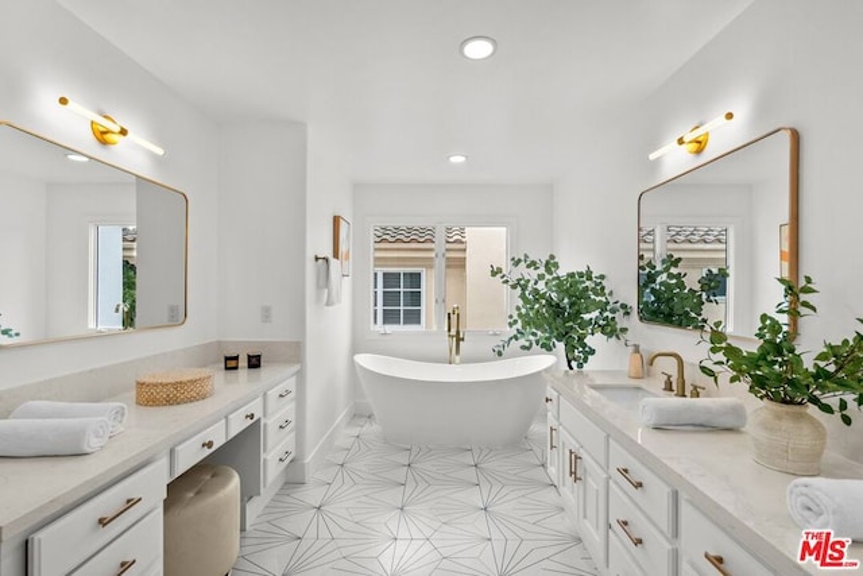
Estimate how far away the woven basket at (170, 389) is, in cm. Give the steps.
Edges: (135, 393), (213, 382)
Real size ≈ 34.6 cm
Apparent size = sqrt((213 - 135)^2 + (393 - 382)^2) = 79 px
Focal length ≈ 430 px
Depth = focal length * real size / apparent size = 430 * 34.6 / 79 = 188.3 cm
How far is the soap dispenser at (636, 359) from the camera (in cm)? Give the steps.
Edges: (636, 343), (636, 379)
Real size ≈ 20.0 cm
Apparent size = 379 - 343 = 36 px
Depth = focal length * real size / apparent size = 430 * 20.0 / 36 = 238.9 cm
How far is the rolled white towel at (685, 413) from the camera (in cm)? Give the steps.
Edges: (638, 412), (746, 414)
Real size ≈ 38.1 cm
Apparent size = sqrt((746 - 638)^2 + (414 - 412)^2) = 108 px
Depth = focal length * real size / apparent size = 430 * 38.1 / 108 = 151.7 cm
